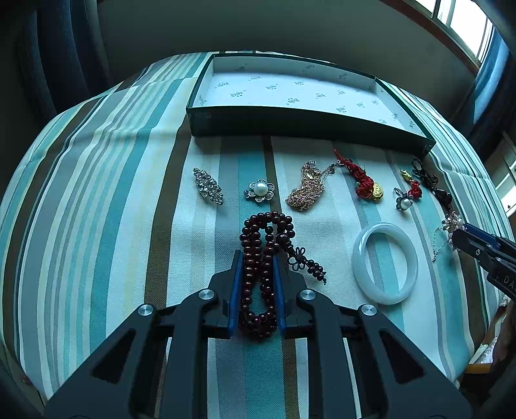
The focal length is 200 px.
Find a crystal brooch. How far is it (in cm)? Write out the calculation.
Location: (208, 186)
Endpoints: (199, 192), (215, 180)
Span in pixels = sqrt((215 - 199)^2 + (192 - 180)^2) = 20 px
Actual span: about 1.6 cm
Depth = focal length * actual span / span in pixels = 200 * 1.6 / 20 = 16.0 cm
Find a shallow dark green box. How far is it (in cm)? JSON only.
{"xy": [290, 122], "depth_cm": 17.9}
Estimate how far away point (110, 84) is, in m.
0.530
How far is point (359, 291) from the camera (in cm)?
12.2
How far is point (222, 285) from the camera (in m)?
0.086
